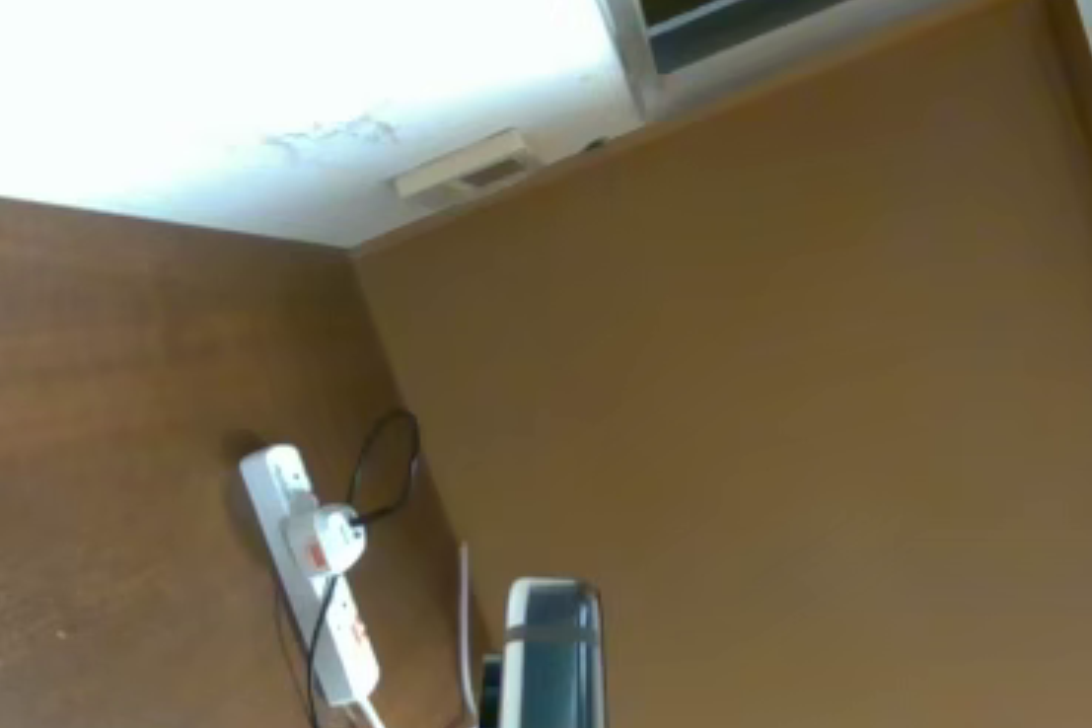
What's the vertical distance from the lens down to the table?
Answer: 373 millimetres
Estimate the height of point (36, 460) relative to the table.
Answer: 0 millimetres
